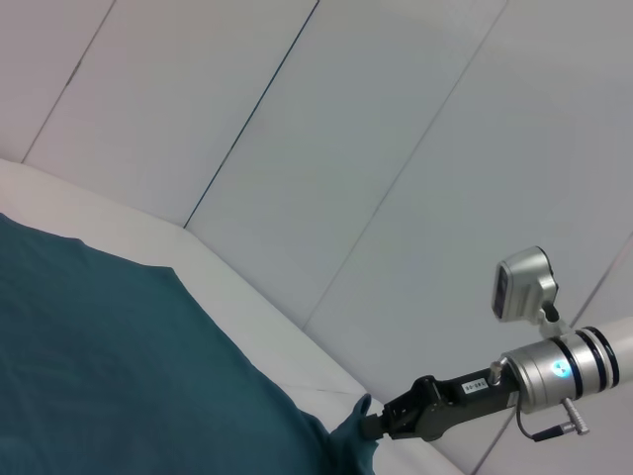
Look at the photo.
I want to know how far the point at x=461, y=295 is from the camera.

0.962 m

Looking at this photo, is the point at x=159, y=351 or the point at x=547, y=371 farther from where the picture was taken?

the point at x=159, y=351

Give me the depth of the point at x=169, y=271.

0.886 m

How far off is the point at x=547, y=371 from the point at x=22, y=44?

0.852 m

